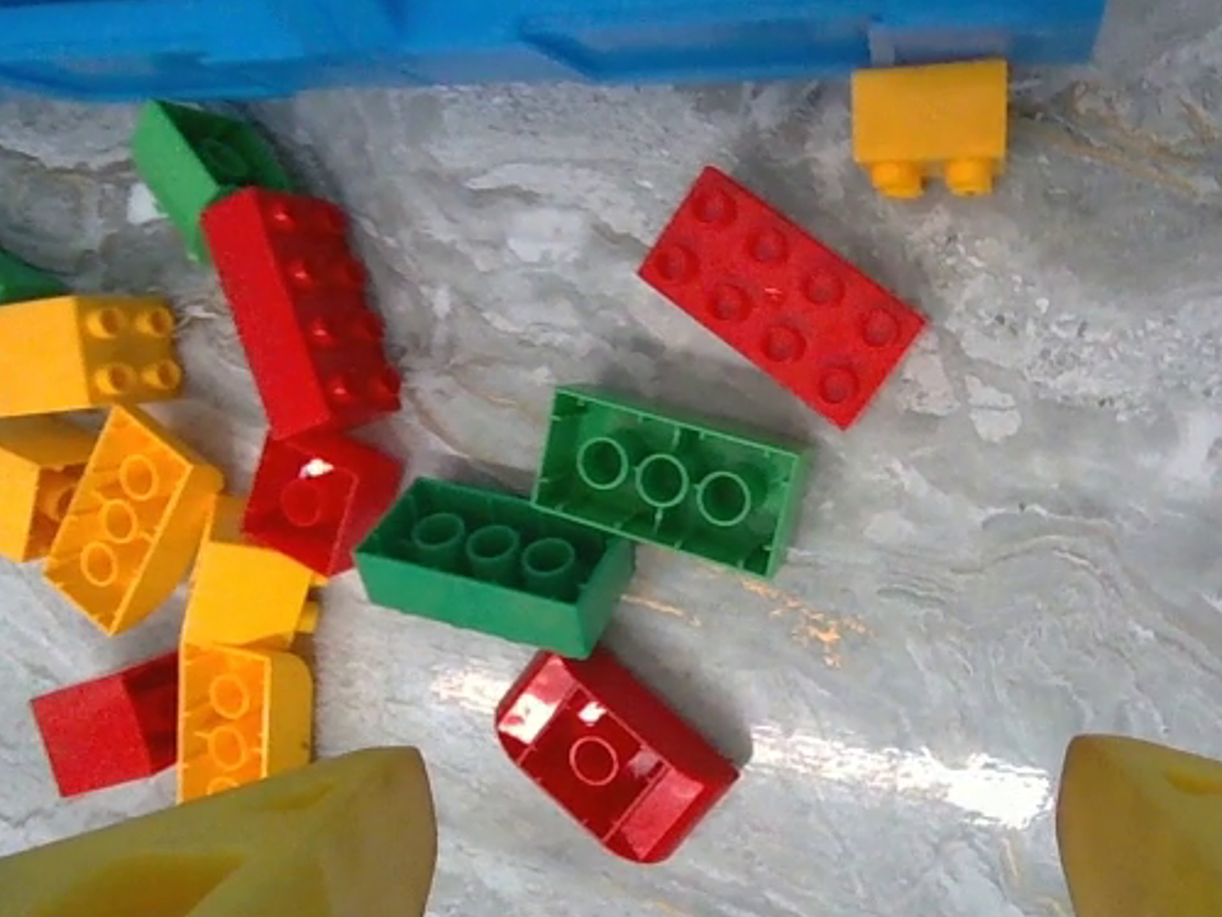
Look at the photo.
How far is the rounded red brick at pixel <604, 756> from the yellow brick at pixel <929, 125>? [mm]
I get 175 mm.

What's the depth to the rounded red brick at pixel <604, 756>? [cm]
Close to 25.0 cm.

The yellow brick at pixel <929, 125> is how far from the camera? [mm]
197 mm from the camera.

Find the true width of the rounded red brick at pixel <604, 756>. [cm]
Just about 3.7 cm.

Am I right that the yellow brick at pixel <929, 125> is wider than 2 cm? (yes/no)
Yes

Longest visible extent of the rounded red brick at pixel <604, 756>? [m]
Roughly 0.059 m at its longest.

